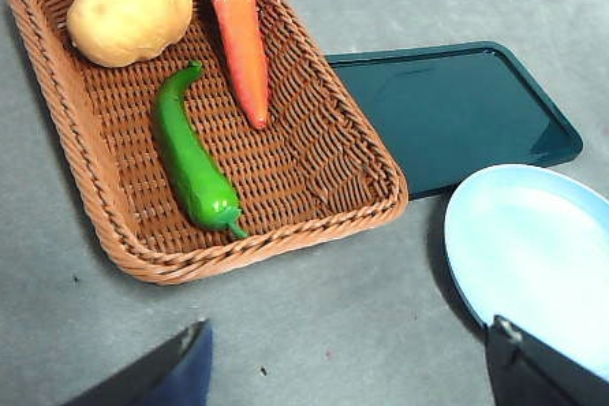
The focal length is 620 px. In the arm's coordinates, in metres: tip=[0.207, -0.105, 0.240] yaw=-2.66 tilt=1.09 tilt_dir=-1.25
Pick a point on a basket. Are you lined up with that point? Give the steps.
Basket: at (82, 145)
Spot straight below the gripper: below the image
Offset right in the image ~ -0.111 m
Offset up in the image ~ 0.192 m
Image right, in the arm's axes = (cos(yaw), sin(yaw)) = (cos(-2.66), sin(-2.66)) = (-0.886, -0.463)
Image up, in the arm's axes = (-sin(yaw), cos(yaw)) = (0.463, -0.886)
Move = offset right * image right + offset up * image up = -0.111 * (-0.886, -0.463) + 0.192 * (0.463, -0.886) = (0.187, -0.119) m
Goal = tip + move = (0.207, -0.105) + (0.187, -0.119) = (0.394, -0.224) m
Length of the move = sqrt(0.187**2 + (-0.119)**2) = 0.222 m
Lined up (within 0.02 m)? 0.222 >= 0.02, so no
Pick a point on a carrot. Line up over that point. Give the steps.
Carrot: at (238, 33)
Spot straight below the gripper: below the image
Offset right in the image ~ -0.039 m
Offset up in the image ~ 0.343 m
Image right, in the arm's axes = (cos(yaw), sin(yaw)) = (cos(-2.66), sin(-2.66)) = (-0.886, -0.463)
Image up, in the arm's axes = (-sin(yaw), cos(yaw)) = (0.463, -0.886)
Move = offset right * image right + offset up * image up = -0.039 * (-0.886, -0.463) + 0.343 * (0.463, -0.886) = (0.193, -0.286) m
Goal = tip + move = (0.207, -0.105) + (0.193, -0.286) = (0.400, -0.391) m
Length of the move = sqrt(0.193**2 + (-0.286)**2) = 0.345 m
Lined up before the move (within 0.02 m)? 0.345 >= 0.02, so no
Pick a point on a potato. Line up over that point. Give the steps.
Potato: at (129, 14)
Spot straight below the gripper: below the image
Offset right in the image ~ -0.113 m
Offset up in the image ~ 0.319 m
Image right, in the arm's axes = (cos(yaw), sin(yaw)) = (cos(-2.66), sin(-2.66)) = (-0.886, -0.463)
Image up, in the arm's axes = (-sin(yaw), cos(yaw)) = (0.463, -0.886)
Move = offset right * image right + offset up * image up = -0.113 * (-0.886, -0.463) + 0.319 * (0.463, -0.886) = (0.248, -0.230) m
Goal = tip + move = (0.207, -0.105) + (0.248, -0.230) = (0.455, -0.335) m
Length of the move = sqrt(0.248**2 + (-0.230)**2) = 0.338 m
Lined up before the move (within 0.02 m)? 0.338 >= 0.02, so no
